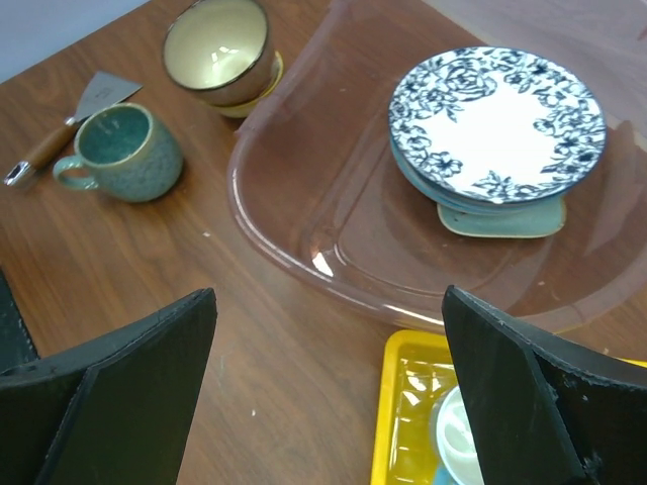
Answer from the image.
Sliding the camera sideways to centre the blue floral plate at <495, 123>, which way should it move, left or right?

Right.

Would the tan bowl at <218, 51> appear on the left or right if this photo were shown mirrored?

Right.

